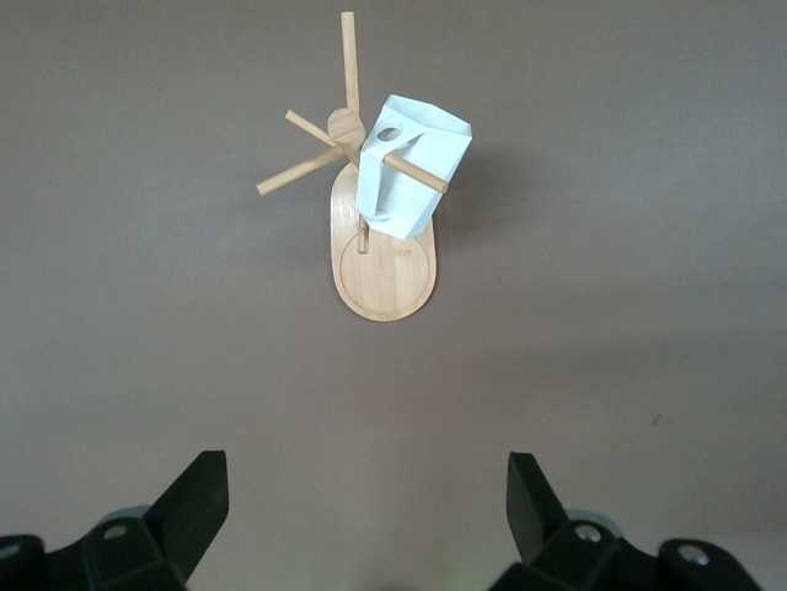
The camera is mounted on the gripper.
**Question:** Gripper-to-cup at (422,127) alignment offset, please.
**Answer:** Right 1.1 inches; up 6.9 inches

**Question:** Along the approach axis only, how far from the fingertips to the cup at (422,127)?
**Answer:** About 8.3 inches

